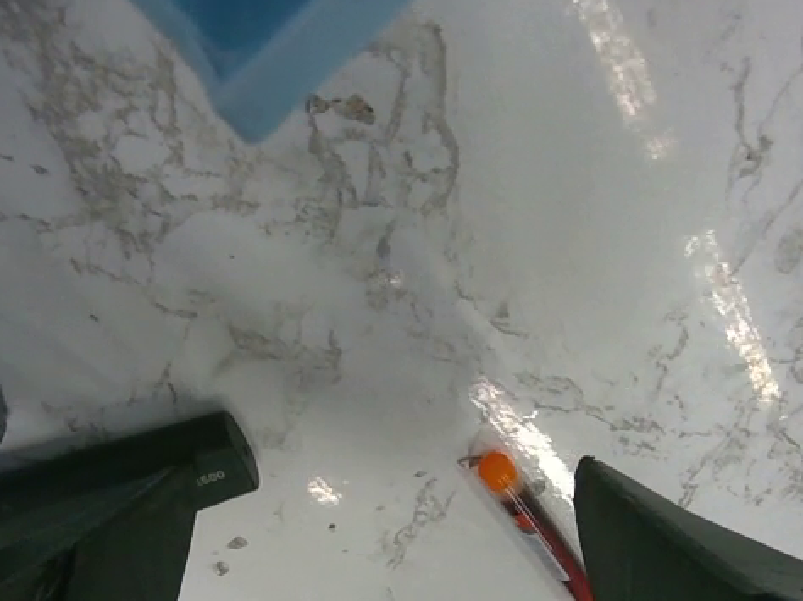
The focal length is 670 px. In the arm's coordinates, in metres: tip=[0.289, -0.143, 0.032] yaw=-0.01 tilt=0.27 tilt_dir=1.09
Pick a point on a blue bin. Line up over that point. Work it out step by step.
Blue bin: pixel (261, 44)
Spot straight below the gripper: (371, 415)
Error right in the image ≈ -0.014 m
Error up in the image ≈ 0.096 m
Image right, in the arm's axes = (cos(yaw), sin(yaw)) = (cos(-0.01), sin(-0.01)) = (1.000, -0.010)
Image up, in the arm's axes = (-sin(yaw), cos(yaw)) = (0.010, 1.000)
Move = error right × image right + error up × image up = -0.014 × (1.000, -0.010) + 0.096 × (0.010, 1.000) = (-0.013, 0.096) m
New position = tip + move = (0.289, -0.143) + (-0.013, 0.096) = (0.276, -0.047) m
Length of the move = √((-0.013)² + 0.096²) = 0.097 m
Already lined up (within 0.02 m)? 0.097 ≥ 0.02, so no
